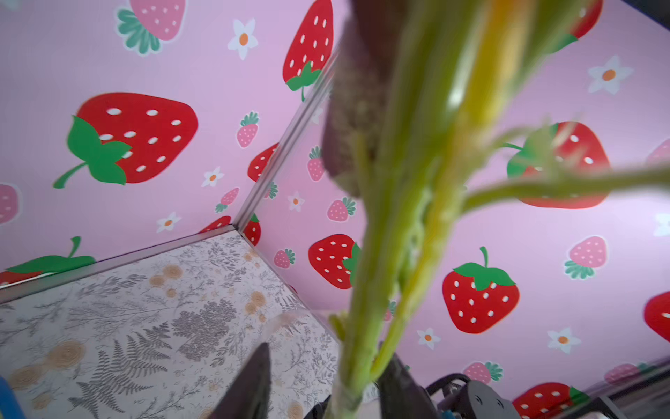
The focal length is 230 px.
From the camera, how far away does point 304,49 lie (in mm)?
513

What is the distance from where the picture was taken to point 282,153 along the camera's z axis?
702mm

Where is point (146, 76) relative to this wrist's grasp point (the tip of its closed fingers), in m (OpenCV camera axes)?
(-0.249, -0.233, 0.228)

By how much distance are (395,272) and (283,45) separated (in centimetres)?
52.8

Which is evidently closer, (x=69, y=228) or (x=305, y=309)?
(x=69, y=228)

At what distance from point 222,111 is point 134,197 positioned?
0.223m

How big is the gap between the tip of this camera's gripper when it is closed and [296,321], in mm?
616

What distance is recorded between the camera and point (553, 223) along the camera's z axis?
51.5cm

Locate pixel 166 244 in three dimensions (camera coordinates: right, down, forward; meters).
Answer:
(-0.400, 0.064, 0.583)

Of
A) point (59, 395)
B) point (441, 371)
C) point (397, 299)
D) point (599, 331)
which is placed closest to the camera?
point (397, 299)

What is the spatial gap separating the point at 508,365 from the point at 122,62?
3.127ft

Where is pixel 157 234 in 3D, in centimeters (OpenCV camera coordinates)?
(-39.5, 3.7, 54.5)

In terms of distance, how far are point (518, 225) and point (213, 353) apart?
71.5cm

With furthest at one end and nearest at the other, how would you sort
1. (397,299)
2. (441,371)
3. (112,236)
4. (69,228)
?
(441,371)
(112,236)
(69,228)
(397,299)

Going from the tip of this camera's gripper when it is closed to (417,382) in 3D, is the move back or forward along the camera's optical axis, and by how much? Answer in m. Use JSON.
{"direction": "back", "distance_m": 0.023}

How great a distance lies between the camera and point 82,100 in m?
0.285

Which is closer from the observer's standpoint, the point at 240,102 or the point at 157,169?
the point at 157,169

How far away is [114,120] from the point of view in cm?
32.7

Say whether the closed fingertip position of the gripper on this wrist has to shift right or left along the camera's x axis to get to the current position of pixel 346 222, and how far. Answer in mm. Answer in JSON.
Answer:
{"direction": "right", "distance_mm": 56}

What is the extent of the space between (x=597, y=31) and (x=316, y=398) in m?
0.904

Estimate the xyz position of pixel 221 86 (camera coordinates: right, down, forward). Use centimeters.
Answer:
(-19.2, -22.2, 42.2)

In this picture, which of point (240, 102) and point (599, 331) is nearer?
point (240, 102)

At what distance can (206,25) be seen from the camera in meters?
0.339

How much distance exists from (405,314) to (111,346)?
1.686ft

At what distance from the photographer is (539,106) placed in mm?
495

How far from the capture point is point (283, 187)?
2.417ft

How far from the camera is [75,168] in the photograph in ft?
1.064
